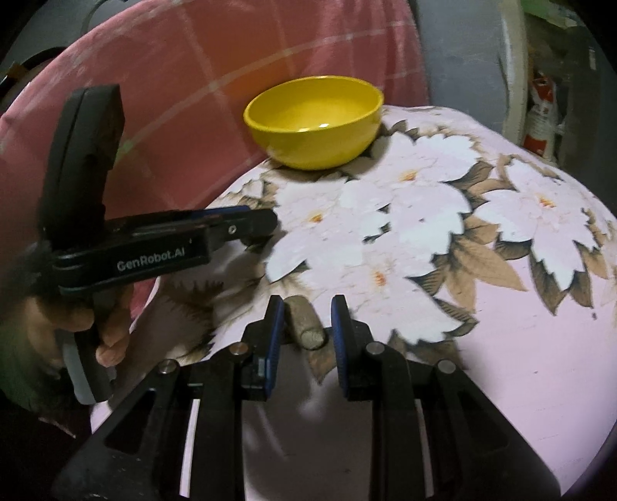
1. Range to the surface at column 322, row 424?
around 3.5 in
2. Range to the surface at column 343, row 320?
around 3.9 in
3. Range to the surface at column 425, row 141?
around 7.4 in
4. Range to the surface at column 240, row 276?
around 6.3 in
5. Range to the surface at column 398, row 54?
around 11.6 in
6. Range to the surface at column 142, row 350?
around 5.8 in
